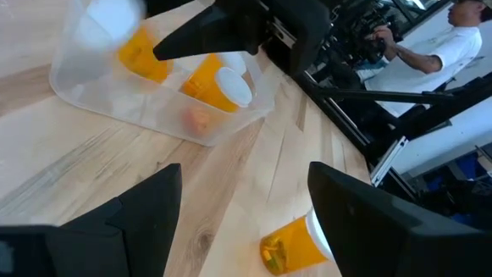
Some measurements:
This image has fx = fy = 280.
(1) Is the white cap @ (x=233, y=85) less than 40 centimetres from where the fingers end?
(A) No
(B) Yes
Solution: B
